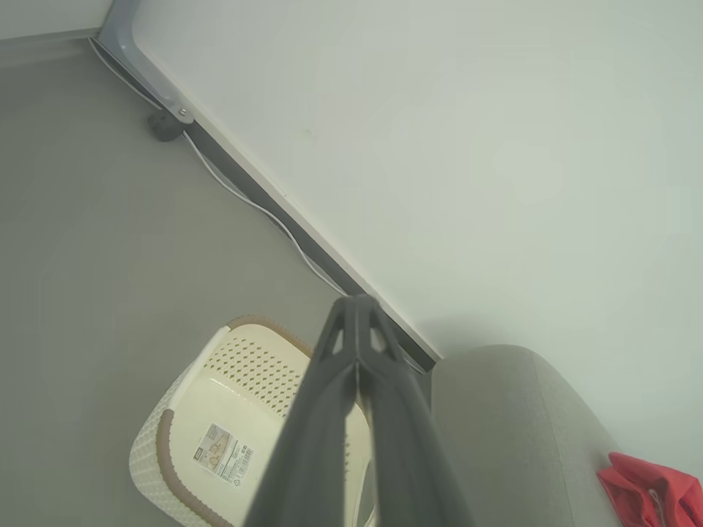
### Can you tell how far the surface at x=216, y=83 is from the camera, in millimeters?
713 mm

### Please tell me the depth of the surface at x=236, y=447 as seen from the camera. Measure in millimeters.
523 mm

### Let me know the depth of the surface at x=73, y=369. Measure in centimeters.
43.2 cm

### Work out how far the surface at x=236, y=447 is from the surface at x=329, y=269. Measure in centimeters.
47.6 cm

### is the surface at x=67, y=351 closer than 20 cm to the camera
no

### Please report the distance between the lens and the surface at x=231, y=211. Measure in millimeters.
772 mm

